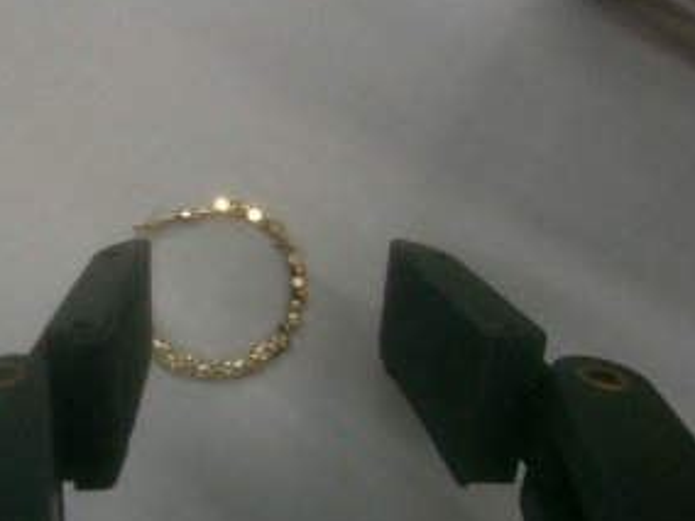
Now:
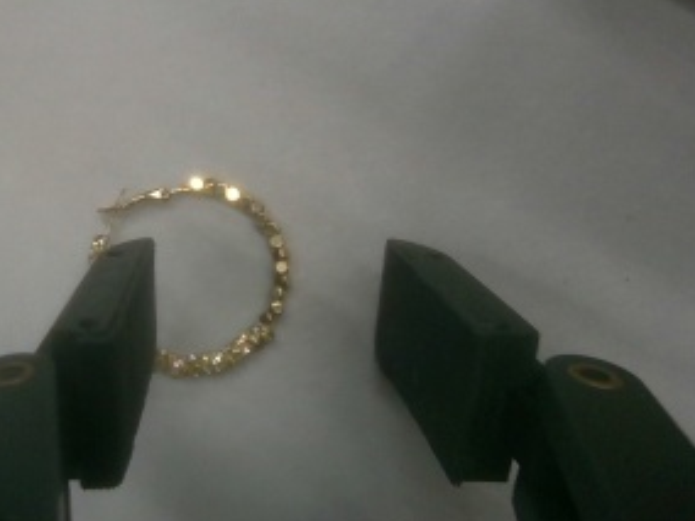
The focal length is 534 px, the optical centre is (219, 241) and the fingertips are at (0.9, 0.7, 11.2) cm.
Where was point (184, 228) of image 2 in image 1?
[211, 246]
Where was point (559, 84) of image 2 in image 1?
[554, 122]
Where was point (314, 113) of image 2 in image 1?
[329, 143]
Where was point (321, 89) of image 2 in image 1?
[336, 121]
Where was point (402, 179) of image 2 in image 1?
[408, 205]
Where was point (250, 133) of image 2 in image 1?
[271, 160]
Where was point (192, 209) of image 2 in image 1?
[217, 228]
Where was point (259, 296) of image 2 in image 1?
[277, 308]
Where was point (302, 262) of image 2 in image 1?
[316, 278]
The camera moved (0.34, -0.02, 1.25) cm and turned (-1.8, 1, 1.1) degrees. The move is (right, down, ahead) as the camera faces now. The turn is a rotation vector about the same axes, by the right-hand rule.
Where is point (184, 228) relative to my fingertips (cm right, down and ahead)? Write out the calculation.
Same point in image 1: (211, 246)
Lens distortion: small
Without the rotation = (211, 246) rotated by (1.8, -1, -1.1) degrees = (202, 229)
Disparity in x = 202 - 184 = 18 px
Pixels from centre = 202 - 219 = -17 px
Depth = (focal length · move right - pixels from centre · move ahead) / disparity = (534 · 0.34 - (-17) · 1.25) / 18 = (181.56 - (-21.25)) / 18 = 202.81 / 18 = 11.3 cm
Right of the camera = (x - centre x) · depth / focal length = (184 - 219) · 11.3 / 534 = -0.7 cm
Down from the camera = (y - centre y) · depth / focal length = (228 - 241) · 11.3 / 534 = -0.3 cm
From the fingertips = (right, down, depth) - fingertips = (-0.7, -0.3, 11.3) - (0.9, 0.7, 11.2) = (-1.6, -1.0, 0.1) cm
Would the fingertips close on that exact spot? yes
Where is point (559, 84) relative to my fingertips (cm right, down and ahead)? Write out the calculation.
Same point in image 1: (554, 122)
Lens distortion: small
Without the rotation = (554, 122) rotated by (1.8, -1, -1.1) degrees = (541, 99)
Disparity in x = 541 - 559 = -18 px
Pixels from centre = 541 - 219 = 322 px
Depth = (focal length · move right - pixels from centre · move ahead) / disparity = (534 · 0.34 - 322 · 1.25) / (-18) = (181.56 - 402.5) / (-18) = -220.94 / (-18) = 12.3 cm
Right of the camera = (x - centre x) · depth / focal length = (559 - 219) · 12.3 / 534 = 7.8 cm
Down from the camera = (y - centre y) · depth / focal length = (84 - 241) · 12.3 / 534 = -3.6 cm
From the fingertips = (right, down, depth) - fingertips = (7.8, -3.6, 12.3) - (0.9, 0.7, 11.2) = (6.9, -4.3, 1.1) cm
Would the fingertips close on that exact spot? no
